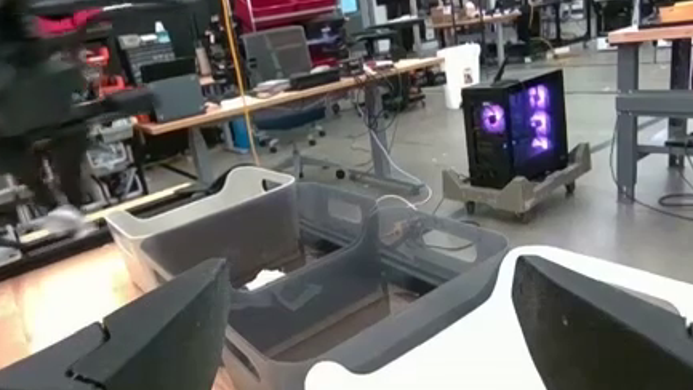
As far as I can tell, the spot at pixel (76, 152) is 0.37 m from the camera.
As far as I can tell, the spot at pixel (12, 35) is 0.32 m from the camera.
As far as I can tell, the spot at pixel (580, 237) is 2.17 m from the camera.
As far as I can tell, the spot at pixel (469, 227) is 0.41 m from the camera.
